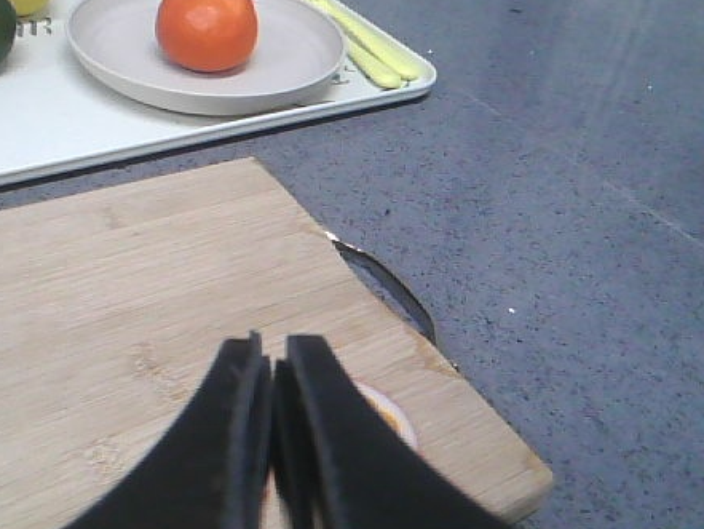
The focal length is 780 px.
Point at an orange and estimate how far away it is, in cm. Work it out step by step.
Position in the image: (205, 24)
Edge pixels: (155, 24), (257, 24)
Span in the image = 257 − 155 = 102 px
Actual span ≈ 7.0 cm
Distance = focal length × actual span ÷ span in the image = 780 × 7.0 ÷ 102 = 53.5 cm
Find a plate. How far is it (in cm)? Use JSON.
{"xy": [297, 56], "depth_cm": 60.2}
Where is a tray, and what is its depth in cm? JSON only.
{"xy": [32, 120], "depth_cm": 48.6}
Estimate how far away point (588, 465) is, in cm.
32.6
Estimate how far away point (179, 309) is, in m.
0.350
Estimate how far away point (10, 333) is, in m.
0.328
